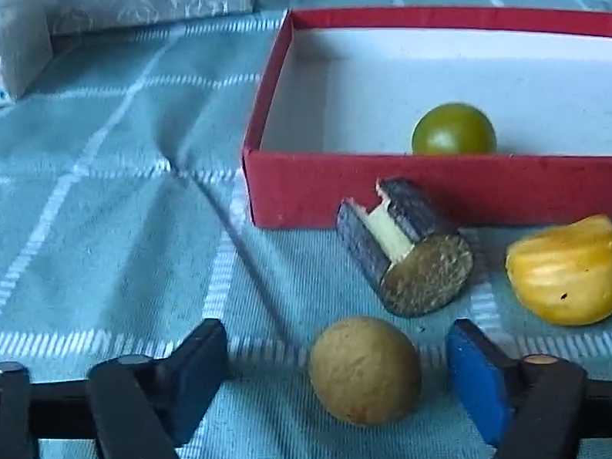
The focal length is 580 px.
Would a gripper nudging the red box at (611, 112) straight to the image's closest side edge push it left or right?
right
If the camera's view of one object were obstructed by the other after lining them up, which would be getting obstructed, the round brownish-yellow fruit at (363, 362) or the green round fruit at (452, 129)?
the green round fruit
